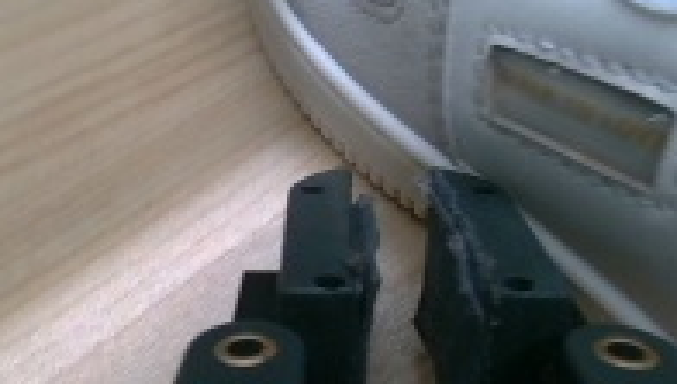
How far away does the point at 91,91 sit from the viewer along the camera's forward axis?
0.138 meters

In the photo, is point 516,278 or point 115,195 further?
point 115,195

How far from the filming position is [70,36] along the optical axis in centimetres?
14.4

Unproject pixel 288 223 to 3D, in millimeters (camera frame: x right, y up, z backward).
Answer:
(-6, -4, -89)

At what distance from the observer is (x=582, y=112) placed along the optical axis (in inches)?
3.24

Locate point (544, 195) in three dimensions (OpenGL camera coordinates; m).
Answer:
(0.024, 0.000, -0.090)

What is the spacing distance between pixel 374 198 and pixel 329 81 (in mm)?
21

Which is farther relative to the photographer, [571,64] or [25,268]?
[25,268]

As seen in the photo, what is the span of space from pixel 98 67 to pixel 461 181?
7.9 centimetres

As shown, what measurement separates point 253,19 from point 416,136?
56 millimetres

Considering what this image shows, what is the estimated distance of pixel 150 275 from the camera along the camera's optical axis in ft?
0.396

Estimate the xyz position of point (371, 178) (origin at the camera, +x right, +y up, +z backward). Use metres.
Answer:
(0.005, 0.002, -0.117)

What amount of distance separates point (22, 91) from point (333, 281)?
3.43 inches

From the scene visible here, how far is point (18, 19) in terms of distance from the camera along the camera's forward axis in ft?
0.480

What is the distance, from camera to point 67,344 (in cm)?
11.5

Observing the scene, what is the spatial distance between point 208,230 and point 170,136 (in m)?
0.020

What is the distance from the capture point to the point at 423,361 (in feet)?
0.372

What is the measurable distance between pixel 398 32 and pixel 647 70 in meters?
0.033

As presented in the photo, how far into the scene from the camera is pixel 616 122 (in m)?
0.080

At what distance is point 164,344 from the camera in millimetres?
115

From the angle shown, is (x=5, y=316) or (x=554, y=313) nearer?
(x=554, y=313)
